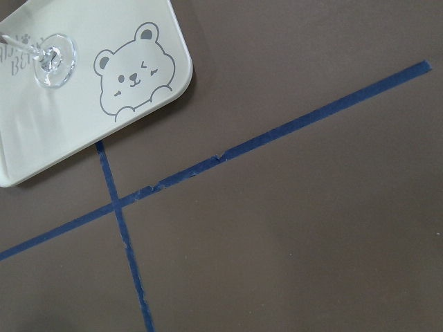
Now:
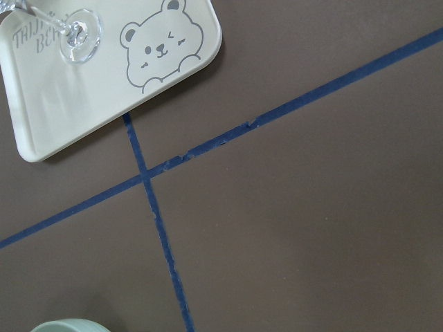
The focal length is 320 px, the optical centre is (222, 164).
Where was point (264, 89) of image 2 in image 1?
[233, 123]
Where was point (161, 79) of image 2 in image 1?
[134, 109]
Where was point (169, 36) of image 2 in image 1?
[142, 65]
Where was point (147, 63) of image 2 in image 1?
[120, 92]
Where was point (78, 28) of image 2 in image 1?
[52, 53]
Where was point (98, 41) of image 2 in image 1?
[73, 66]
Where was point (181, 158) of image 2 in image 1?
[151, 188]
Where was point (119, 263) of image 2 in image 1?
[90, 292]
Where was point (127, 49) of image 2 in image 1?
[100, 76]
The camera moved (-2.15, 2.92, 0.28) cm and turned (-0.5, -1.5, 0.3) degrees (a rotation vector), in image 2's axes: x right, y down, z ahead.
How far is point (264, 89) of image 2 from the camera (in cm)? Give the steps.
In image 1: (233, 123)
Lens distortion: small
Without the rotation = (233, 123) rotated by (0.5, 1.5, -0.3) degrees = (241, 120)
Parallax in y = 120 − 89 = 31 px
Pixels from centre = 120 − 164 = -44 px
Depth = (focal length × move down − pixels from centre × move ahead) ÷ parallax = (320 × 2.92 − (-44) × 0.28) ÷ 31 = (934.4 − (-12.32)) ÷ 31 = 946.72 ÷ 31 = 30.5 cm
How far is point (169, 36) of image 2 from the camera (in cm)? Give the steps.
In image 1: (142, 65)
Lens distortion: small
Without the rotation = (142, 65) rotated by (0.5, 1.5, -0.3) degrees = (150, 63)
Parallax in y = 63 − 36 = 27 px
Pixels from centre = 63 − 164 = -101 px
Depth = (focal length × move down − pixels from centre × move ahead) ÷ parallax = (320 × 2.92 − (-101) × 0.28) ÷ 27 = (934.4 − (-28.28)) ÷ 27 = 962.68 ÷ 27 = 35.7 cm
